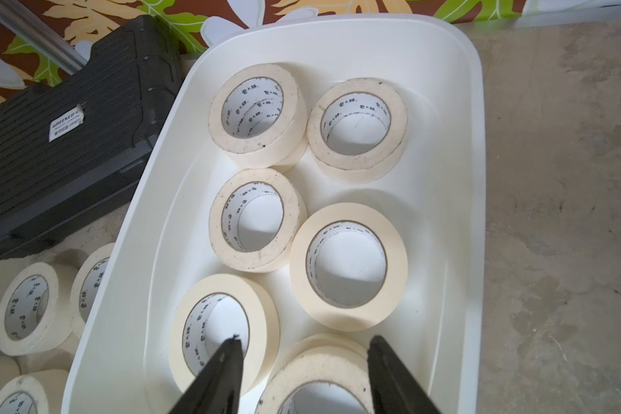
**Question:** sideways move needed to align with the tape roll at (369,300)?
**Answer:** right: 62 mm

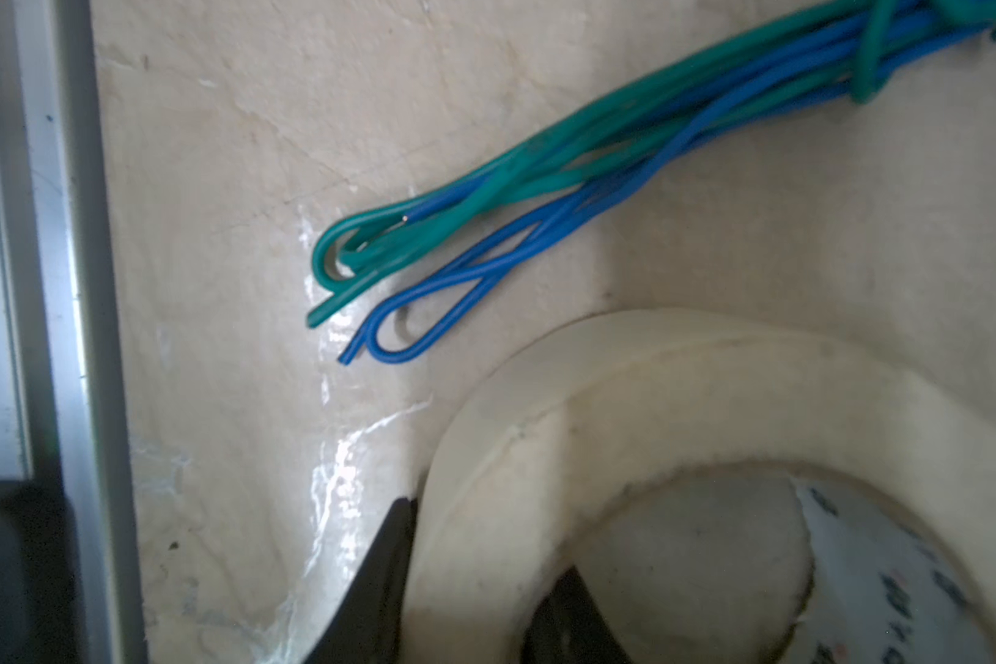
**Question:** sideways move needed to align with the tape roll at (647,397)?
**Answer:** right: 26 mm

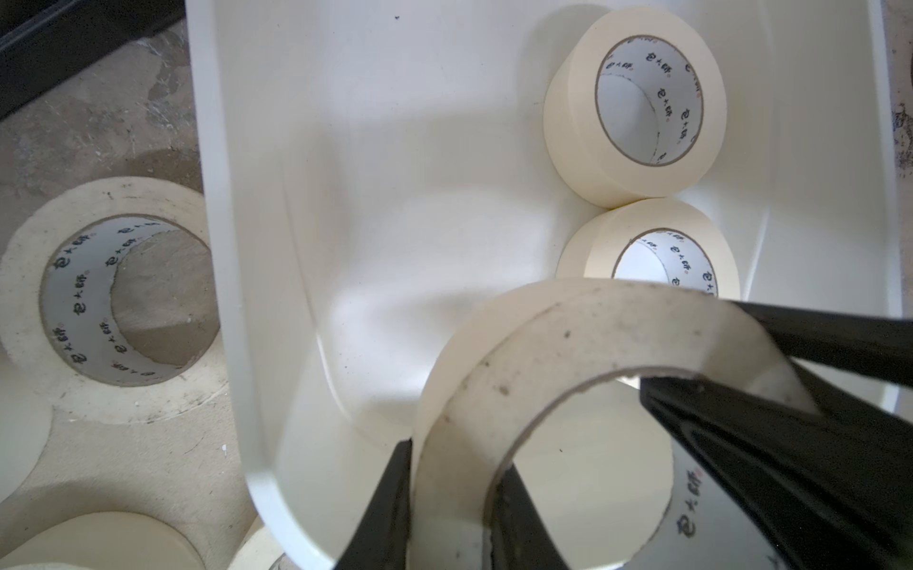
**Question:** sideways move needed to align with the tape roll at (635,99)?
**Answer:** right: 140 mm

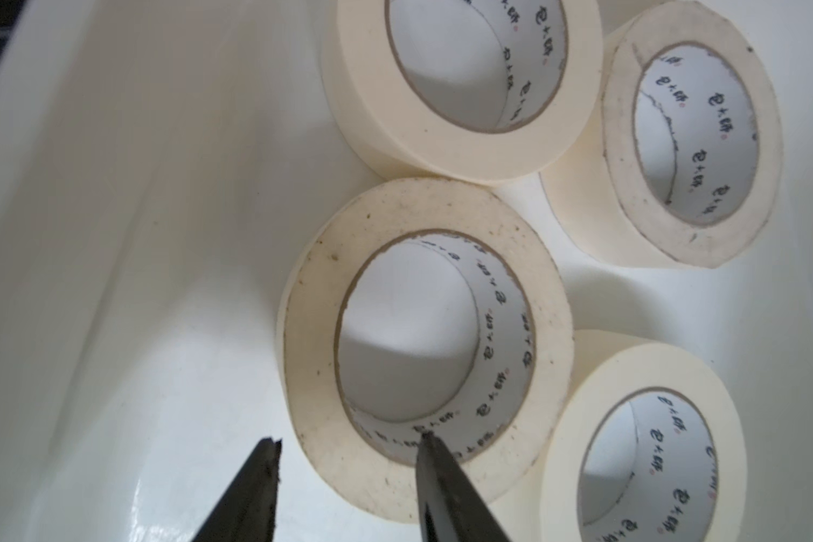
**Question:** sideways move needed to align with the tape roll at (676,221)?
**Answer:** right: 145 mm

